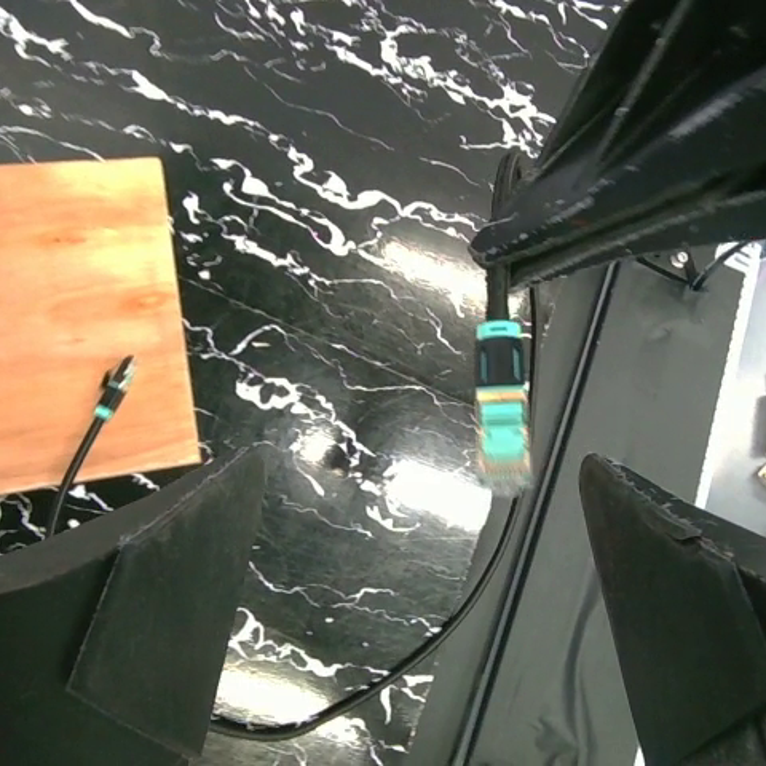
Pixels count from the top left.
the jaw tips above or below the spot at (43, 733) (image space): above
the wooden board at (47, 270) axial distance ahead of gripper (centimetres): 24.3
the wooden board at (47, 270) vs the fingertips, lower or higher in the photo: higher
